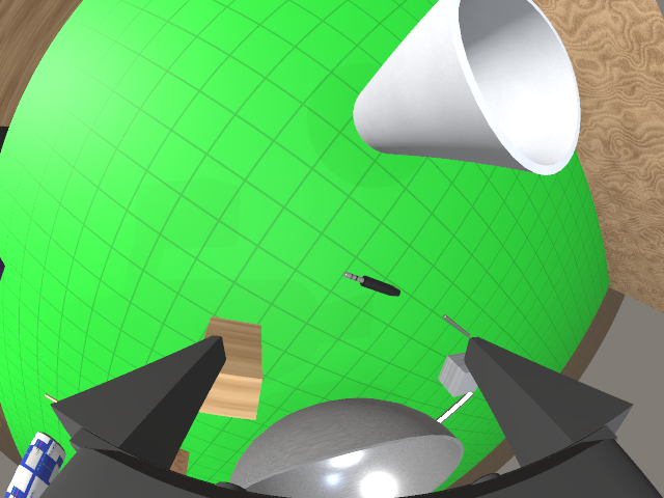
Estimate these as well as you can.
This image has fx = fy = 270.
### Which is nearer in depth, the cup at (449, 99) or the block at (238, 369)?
That's the cup.

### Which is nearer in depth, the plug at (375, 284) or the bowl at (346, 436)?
That's the bowl.

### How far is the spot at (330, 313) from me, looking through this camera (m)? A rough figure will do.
Approximately 0.18 m.

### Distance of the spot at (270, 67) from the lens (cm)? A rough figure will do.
Approximately 13 cm.

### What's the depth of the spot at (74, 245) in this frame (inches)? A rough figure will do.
That's 5 in.

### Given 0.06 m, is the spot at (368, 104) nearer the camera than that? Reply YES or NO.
NO

